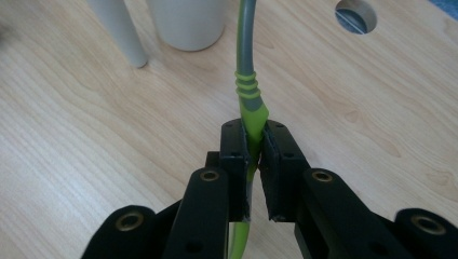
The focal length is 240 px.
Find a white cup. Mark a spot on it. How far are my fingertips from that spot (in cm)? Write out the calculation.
Where the fingertips would meet: at (247, 143), depth ≈ 11.2 cm
White cup: at (188, 19), depth ≈ 18.6 cm
Ahead = object depth - fingertip depth = 18.6 - 11.2 = 7.4 cm
Right of the fingertips ≈ -4.1 cm
Down from the fingertips ≈ -9.3 cm
Straight-line distance = √(ahead² + right² + down²) = √(7.4² + (-4.1)² + (-9.3)²) = 12.6 cm
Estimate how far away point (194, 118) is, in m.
0.215
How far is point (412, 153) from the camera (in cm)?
22.6
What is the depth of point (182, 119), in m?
0.214
